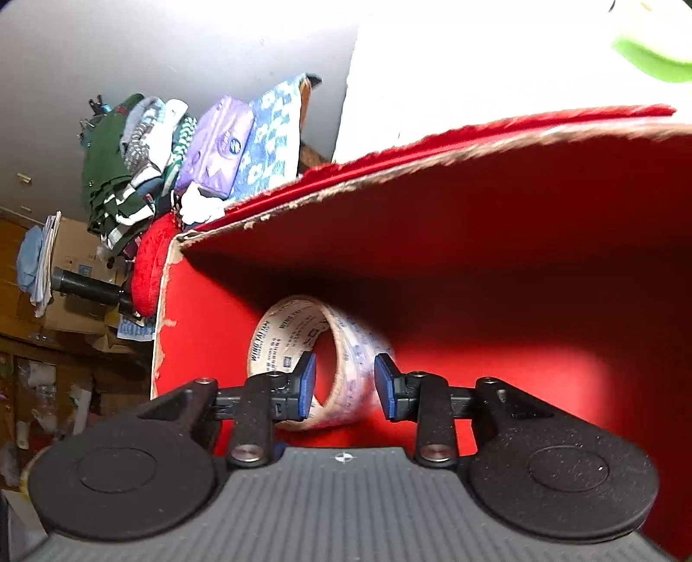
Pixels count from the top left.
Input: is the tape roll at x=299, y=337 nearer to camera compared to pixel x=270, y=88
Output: Yes.
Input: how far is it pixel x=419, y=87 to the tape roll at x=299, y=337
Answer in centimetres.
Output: roughly 24.6 cm
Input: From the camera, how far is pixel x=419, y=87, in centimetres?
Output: About 25.9 cm from the camera.
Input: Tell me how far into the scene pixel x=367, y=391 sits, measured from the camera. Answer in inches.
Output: 6.9 in from the camera.
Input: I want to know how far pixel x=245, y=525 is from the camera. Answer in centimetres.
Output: 3.7 cm from the camera.
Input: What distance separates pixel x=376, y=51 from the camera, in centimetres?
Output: 31.2 cm, roughly.
